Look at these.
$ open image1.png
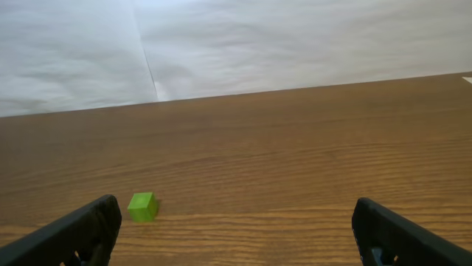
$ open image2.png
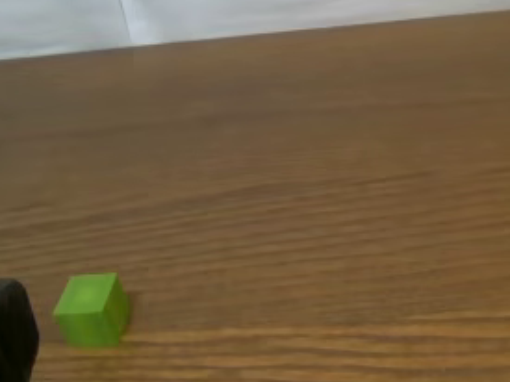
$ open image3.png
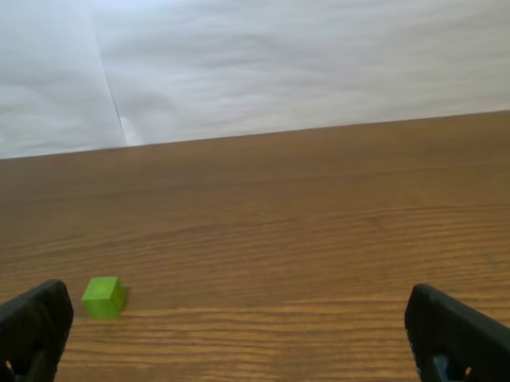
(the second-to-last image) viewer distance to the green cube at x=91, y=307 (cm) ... 31.5
